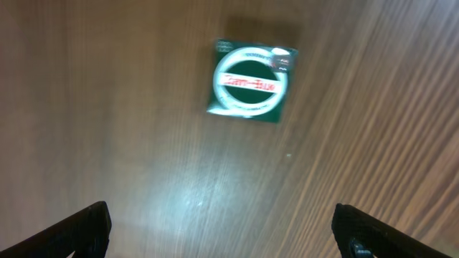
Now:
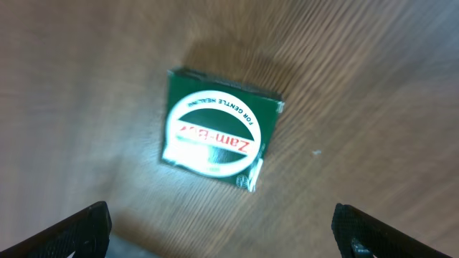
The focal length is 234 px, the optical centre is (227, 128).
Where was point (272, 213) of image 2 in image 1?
[196, 244]
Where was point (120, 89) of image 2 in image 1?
[88, 195]
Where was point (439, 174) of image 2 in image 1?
[268, 201]
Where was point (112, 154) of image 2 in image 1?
hidden
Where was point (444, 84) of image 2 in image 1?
[239, 158]
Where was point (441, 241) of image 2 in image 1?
[295, 237]
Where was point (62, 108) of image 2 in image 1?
[61, 212]
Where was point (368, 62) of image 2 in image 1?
[199, 156]
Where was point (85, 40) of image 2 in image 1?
[63, 175]
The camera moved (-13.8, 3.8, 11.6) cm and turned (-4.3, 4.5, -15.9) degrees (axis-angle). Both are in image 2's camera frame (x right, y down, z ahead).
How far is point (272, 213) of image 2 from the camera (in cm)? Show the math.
Same point in image 1: (196, 244)
Lens distortion: small
With the camera's turn undone = (196, 244) rotated by (4.3, -4.5, 15.9) degrees = (151, 210)
Disparity in x = 151 − 272 = -121 px
Pixels from centre = 151 − 227 = -76 px
Depth = (focal length × move right − pixels from centre × move ahead) / disparity = (234 × (-13.8) − (-76) × 11.6) / (-121) = (-3229.2 − (-881.6)) / (-121) = -2347.6 / (-121) = 19.4 cm
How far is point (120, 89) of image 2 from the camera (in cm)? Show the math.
Same point in image 1: (88, 195)
Lens distortion: small
With the camera's turn undone = (88, 195) rotated by (4.3, -4.5, 15.9) degrees = (53, 135)
Disparity in x = 53 − 120 = -67 px
Pixels from centre = 53 − 227 = -174 px
Depth = (focal length × move right − pixels from centre × move ahead) / disparity = (234 × (-13.8) − (-174) × 11.6) / (-67) = (-3229.2 − (-2018.4)) / (-67) = -1210.8 / (-67) = 18.1 cm
